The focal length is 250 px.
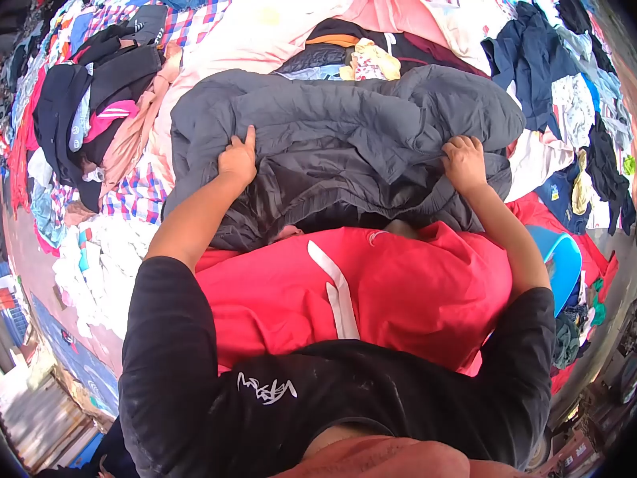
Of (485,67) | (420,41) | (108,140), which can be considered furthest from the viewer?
(108,140)

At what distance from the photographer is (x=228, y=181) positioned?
1.475 ft

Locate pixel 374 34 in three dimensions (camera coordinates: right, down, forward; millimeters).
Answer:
(177, -613, 532)

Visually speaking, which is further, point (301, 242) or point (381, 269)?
point (301, 242)

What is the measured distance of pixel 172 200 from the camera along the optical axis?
455 millimetres

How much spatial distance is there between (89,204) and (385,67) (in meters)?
1.435

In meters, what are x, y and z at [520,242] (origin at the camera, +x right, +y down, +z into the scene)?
(0.353, 0.012, 0.319)

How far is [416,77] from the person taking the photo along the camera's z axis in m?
0.458

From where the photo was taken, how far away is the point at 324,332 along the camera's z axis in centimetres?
43.3

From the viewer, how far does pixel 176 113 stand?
1.722ft

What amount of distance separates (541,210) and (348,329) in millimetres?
858

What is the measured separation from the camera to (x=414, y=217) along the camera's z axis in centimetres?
53.5

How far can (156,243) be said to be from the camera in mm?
297

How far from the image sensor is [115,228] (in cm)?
86.5

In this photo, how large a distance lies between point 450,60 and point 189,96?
2.390 ft

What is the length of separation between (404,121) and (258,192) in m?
0.388

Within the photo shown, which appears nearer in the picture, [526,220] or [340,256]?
[340,256]

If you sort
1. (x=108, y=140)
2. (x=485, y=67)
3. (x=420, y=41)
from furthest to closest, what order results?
1. (x=108, y=140)
2. (x=420, y=41)
3. (x=485, y=67)

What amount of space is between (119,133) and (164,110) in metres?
0.223

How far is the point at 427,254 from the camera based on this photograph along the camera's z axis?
36.1cm

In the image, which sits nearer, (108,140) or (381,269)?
(381,269)

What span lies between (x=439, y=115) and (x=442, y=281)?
41.1 centimetres

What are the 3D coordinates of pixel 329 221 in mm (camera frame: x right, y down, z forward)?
(30, -47, 664)
